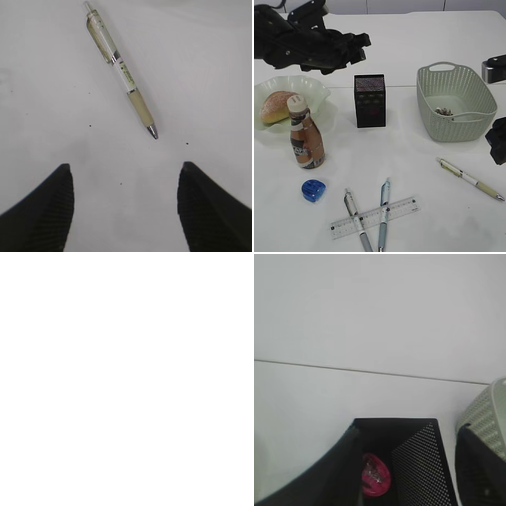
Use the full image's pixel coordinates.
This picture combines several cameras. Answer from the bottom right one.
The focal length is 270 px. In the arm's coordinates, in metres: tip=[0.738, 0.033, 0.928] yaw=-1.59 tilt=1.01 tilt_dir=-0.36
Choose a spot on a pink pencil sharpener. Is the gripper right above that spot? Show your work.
Pink pencil sharpener: pixel (376, 475)
Spot straight below the gripper: (317, 497)
Gap right in the picture ≈ 0.049 m
Gap up in the picture ≈ 0.021 m
Picture right, in the arm's axes = (cos(yaw), sin(yaw)) = (cos(-1.59), sin(-1.59)) = (-0.019, -1.000)
Picture up, in the arm's axes = (-sin(yaw), cos(yaw)) = (1.000, -0.019)
Move = gap right × picture right + gap up × picture up = 0.049 × (-0.019, -1.000) + 0.021 × (1.000, -0.019) = (0.020, -0.049) m
Goal = tip + move = (0.738, 0.033) + (0.020, -0.049) = (0.758, -0.016) m
Distance to move = √(0.020² + (-0.049)²) = 0.053 m
Lined up (within 0.02 m)? 0.053 ≥ 0.02, so no
